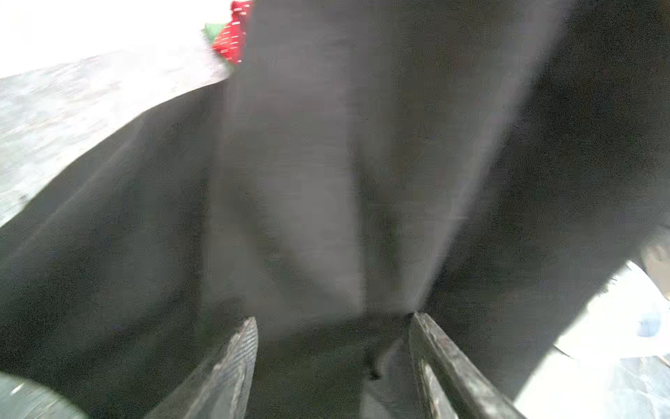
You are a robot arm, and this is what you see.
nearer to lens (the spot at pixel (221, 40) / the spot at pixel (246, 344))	spot at pixel (246, 344)
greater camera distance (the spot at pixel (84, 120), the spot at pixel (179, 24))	spot at pixel (179, 24)
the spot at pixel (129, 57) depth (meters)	0.305
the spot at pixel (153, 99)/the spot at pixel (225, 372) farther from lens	spot at pixel (153, 99)
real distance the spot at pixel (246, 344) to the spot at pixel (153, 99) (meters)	0.302
